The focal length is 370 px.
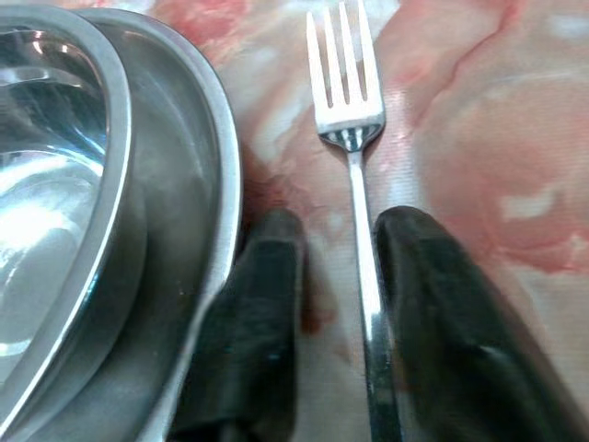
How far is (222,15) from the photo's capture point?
0.169 meters

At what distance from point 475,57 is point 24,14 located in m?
0.136

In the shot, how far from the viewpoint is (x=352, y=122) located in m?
0.121

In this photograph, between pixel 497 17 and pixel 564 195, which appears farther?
pixel 497 17

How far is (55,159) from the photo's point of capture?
13.1 centimetres

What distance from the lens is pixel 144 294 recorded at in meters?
0.100

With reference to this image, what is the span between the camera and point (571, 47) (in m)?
0.117

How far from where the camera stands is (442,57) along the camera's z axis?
12.7 centimetres

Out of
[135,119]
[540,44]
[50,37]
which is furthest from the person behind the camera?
[540,44]

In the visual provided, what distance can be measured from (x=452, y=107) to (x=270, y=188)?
0.208 feet

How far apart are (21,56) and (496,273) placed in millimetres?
144

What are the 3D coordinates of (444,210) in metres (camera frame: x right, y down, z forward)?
(0.042, -0.002, 0.103)

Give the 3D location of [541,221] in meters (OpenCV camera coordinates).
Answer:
(0.065, 0.001, 0.097)

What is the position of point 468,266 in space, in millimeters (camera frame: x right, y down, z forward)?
(35, 10, 74)

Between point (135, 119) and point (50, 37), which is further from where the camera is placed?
point (50, 37)

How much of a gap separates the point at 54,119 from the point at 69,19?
40 mm

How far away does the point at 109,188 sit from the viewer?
0.221 ft

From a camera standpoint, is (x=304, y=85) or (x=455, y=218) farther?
(x=304, y=85)

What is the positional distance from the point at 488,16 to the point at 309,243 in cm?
10.4

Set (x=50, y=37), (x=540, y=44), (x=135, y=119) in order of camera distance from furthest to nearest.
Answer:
(x=540, y=44), (x=50, y=37), (x=135, y=119)

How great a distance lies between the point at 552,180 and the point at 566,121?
0.82 inches

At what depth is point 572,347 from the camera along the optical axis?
8.3 centimetres

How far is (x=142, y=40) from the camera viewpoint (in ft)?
0.387
